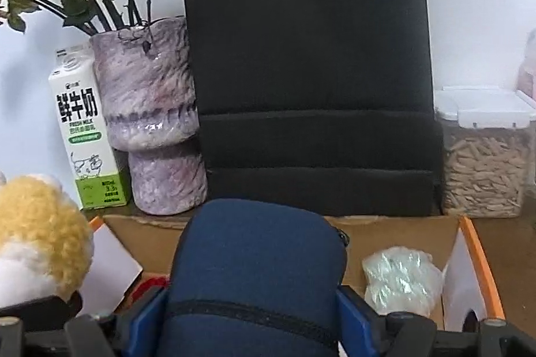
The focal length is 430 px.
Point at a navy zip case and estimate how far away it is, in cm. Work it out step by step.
Location: (257, 285)
Edges: (166, 305), (338, 310)
Apparent size = √((338 − 166)² + (310 − 305)²) = 172 px
Physical size ≈ 5.4 cm
Depth = focal length × physical size ÷ apparent size = 430 × 5.4 ÷ 172 = 13.5 cm
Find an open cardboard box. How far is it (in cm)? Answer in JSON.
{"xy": [461, 267], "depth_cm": 28.7}
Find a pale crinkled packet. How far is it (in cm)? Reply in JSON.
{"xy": [401, 279], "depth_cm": 28.9}
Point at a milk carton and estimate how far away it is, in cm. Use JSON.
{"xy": [86, 146], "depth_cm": 56.2}
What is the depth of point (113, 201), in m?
0.595
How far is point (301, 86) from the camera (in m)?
0.425
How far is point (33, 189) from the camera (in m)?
0.177
